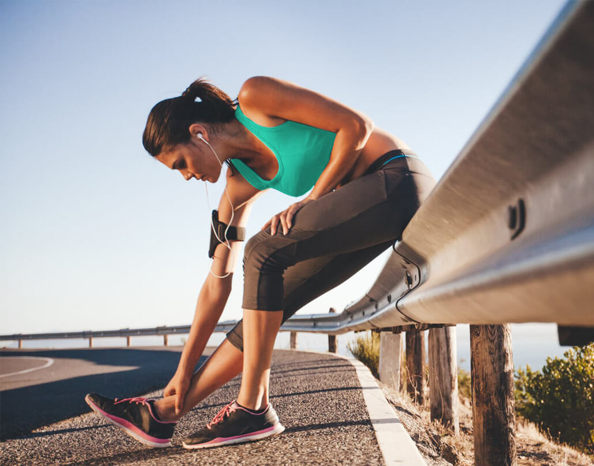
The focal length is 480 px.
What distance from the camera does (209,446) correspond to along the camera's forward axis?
2330 millimetres

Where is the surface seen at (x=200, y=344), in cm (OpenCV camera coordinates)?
(-59, 68, 294)

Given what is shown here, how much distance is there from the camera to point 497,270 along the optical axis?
976mm

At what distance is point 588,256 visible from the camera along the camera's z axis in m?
0.70

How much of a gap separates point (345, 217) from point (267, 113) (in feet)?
2.32

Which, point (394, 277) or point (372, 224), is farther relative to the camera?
point (394, 277)

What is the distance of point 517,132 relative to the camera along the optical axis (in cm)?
89

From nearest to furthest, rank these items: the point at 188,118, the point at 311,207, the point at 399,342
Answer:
1. the point at 311,207
2. the point at 188,118
3. the point at 399,342

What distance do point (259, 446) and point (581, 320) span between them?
1867 mm

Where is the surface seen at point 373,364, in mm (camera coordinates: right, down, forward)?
(1389, 2366, 8672)

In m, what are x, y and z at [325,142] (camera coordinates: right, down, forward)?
(0.14, -0.45, 2.39)

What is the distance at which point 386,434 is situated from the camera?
2.37 meters

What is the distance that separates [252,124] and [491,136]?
1.73 m

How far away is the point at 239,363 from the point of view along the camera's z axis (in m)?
2.61

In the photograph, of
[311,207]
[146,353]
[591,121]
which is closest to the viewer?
[591,121]

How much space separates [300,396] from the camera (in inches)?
161

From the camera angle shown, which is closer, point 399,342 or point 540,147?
point 540,147

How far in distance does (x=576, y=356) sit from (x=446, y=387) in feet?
14.1

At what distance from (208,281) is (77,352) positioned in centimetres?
1317

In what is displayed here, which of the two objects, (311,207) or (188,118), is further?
(188,118)

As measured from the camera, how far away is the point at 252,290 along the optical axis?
7.38 feet

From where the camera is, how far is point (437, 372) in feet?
14.9

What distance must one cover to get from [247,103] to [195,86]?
0.46 meters
